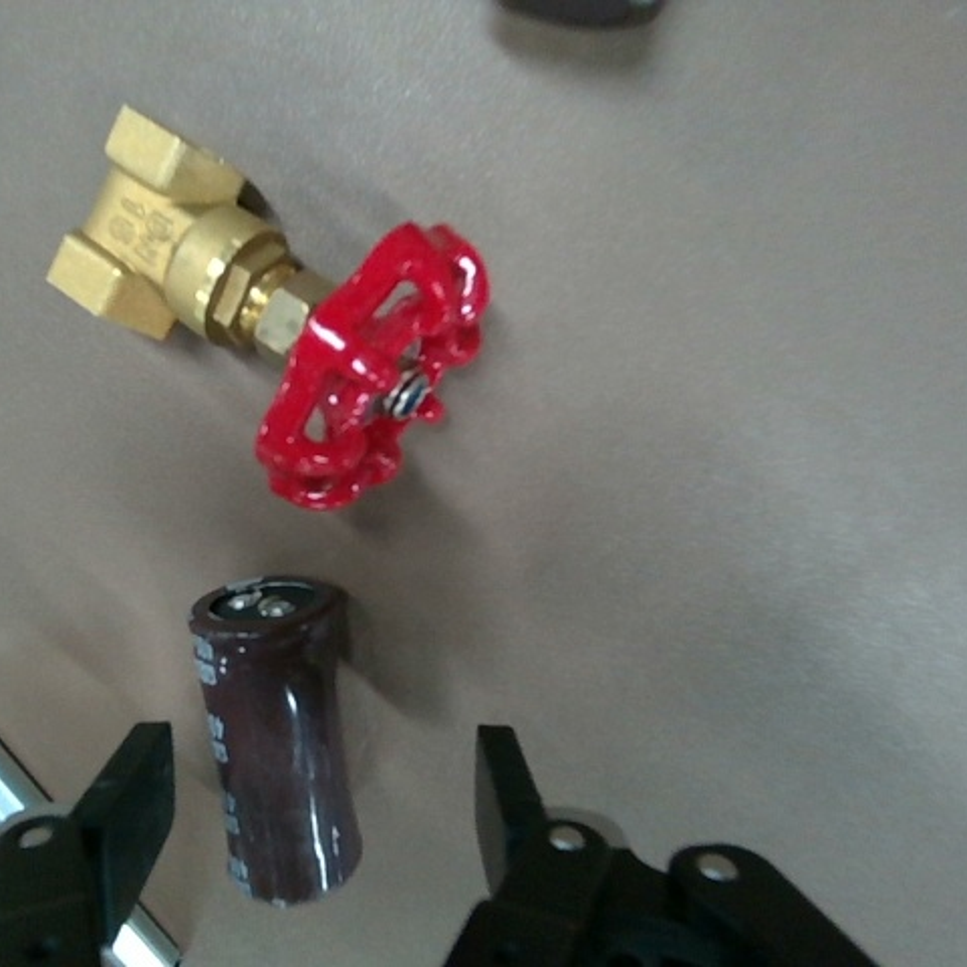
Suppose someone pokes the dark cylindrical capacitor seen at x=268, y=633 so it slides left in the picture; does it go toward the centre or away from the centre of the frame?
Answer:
Away from the centre.
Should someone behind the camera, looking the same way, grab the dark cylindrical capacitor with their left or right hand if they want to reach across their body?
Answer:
Right.
